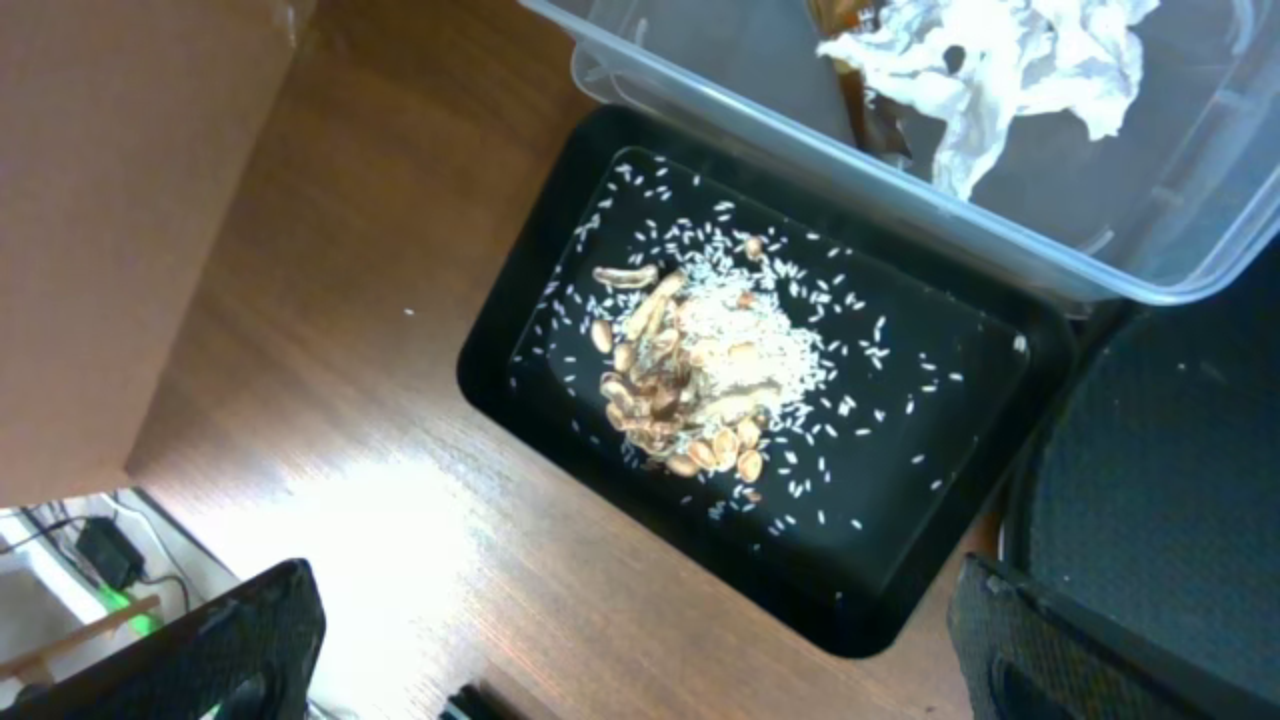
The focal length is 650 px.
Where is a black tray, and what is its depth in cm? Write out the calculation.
Pixel: (837, 573)
Endpoints: (534, 210), (978, 506)
Size in the image = √((978 - 534)² + (506 - 210)²) = 534 px
True size ≈ 28.2 cm
Depth = focal length · true size / size in the image = 650 · 28.2 / 534 = 34.3 cm
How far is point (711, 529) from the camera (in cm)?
36.4
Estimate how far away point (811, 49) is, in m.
0.355
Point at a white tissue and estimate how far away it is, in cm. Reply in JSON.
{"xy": [1051, 49], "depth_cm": 27.9}
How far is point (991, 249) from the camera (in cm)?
26.6
